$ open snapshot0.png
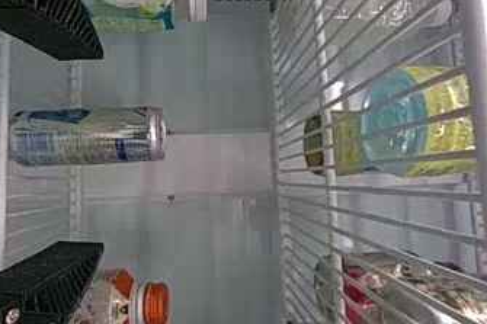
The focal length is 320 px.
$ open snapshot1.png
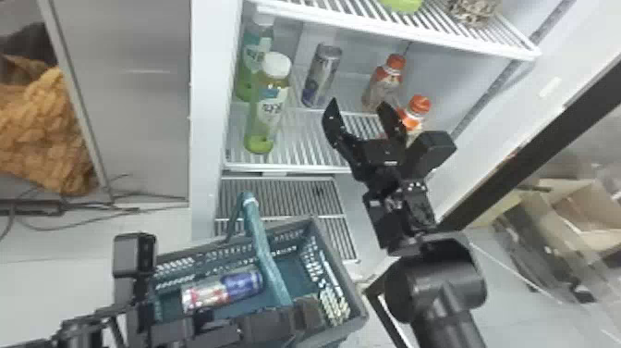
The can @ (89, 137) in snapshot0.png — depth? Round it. 0.27 metres
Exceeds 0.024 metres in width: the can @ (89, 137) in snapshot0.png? yes
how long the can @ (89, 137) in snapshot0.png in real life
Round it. 0.13 metres
